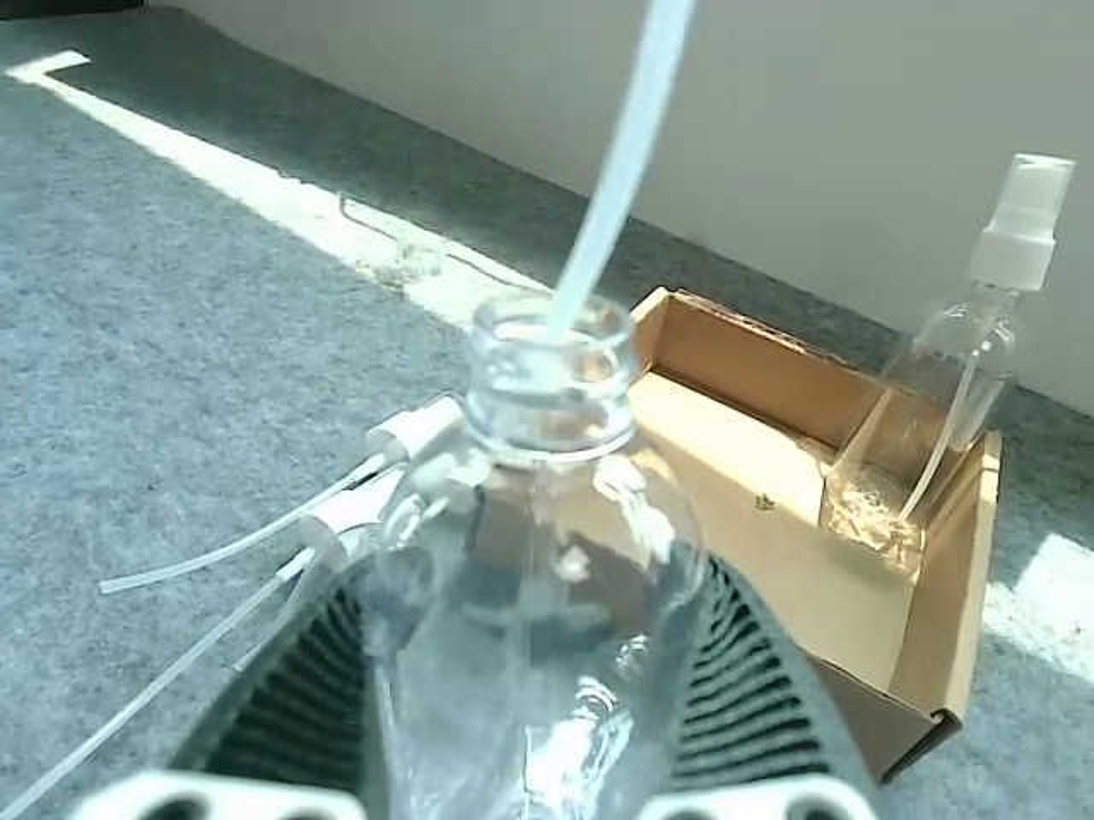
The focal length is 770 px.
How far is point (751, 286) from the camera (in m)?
0.456
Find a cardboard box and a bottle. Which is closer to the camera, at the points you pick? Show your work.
Cardboard box: pixel (749, 410), depth: about 35.7 cm
Bottle: pixel (947, 374), depth: about 27.6 cm
Comparison: 27.6 < 35.7
Closer to the camera: bottle
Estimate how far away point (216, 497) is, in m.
0.267
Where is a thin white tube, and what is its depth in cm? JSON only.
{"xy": [294, 568], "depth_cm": 23.9}
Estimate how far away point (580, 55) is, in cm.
47.4
